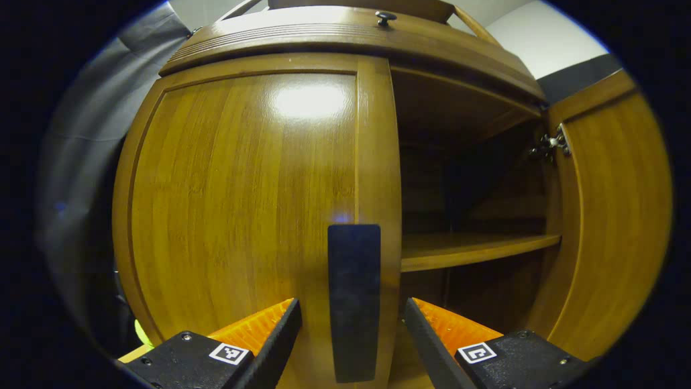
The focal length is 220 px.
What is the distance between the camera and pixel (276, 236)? 13cm
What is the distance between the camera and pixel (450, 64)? 17cm
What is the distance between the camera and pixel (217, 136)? 13cm
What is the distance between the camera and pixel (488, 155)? 34cm
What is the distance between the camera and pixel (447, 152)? 46cm
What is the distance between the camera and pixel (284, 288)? 13cm
